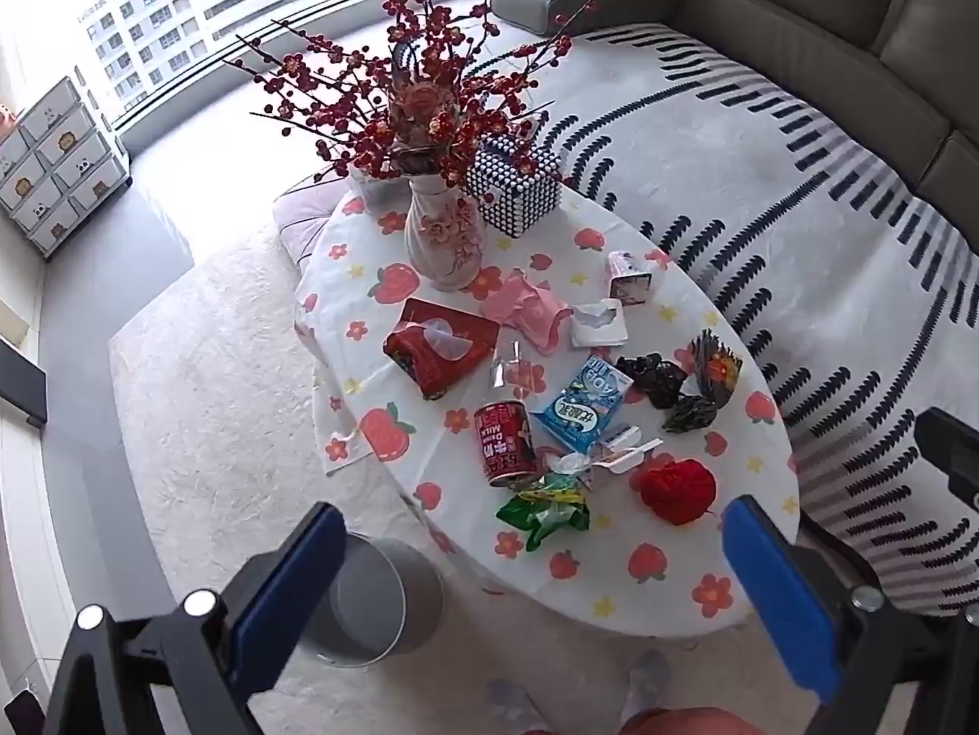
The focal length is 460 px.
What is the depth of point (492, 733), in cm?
72.7
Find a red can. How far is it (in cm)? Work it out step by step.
Location: (504, 431)
Opposite edges: (480, 449), (530, 438)
Apparent span = sqrt((530 - 480)^2 + (449 - 438)^2) = 51 px
Physical span: about 5.9 cm
Distance from the camera = focal length * physical span / apparent span = 460 * 5.9 / 51 = 53.2 cm
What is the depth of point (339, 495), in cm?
93.5
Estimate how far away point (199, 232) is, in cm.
132.0
